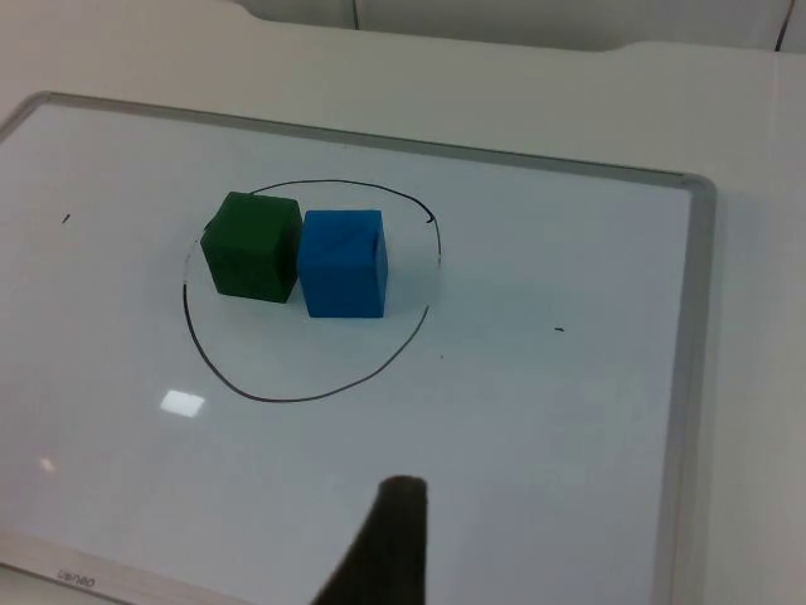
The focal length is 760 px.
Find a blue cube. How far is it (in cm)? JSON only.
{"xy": [343, 264], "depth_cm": 45.6}
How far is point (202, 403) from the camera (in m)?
0.463
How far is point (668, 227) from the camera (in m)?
0.534
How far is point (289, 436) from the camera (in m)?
0.443
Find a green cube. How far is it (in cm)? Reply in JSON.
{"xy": [253, 246], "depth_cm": 47.7}
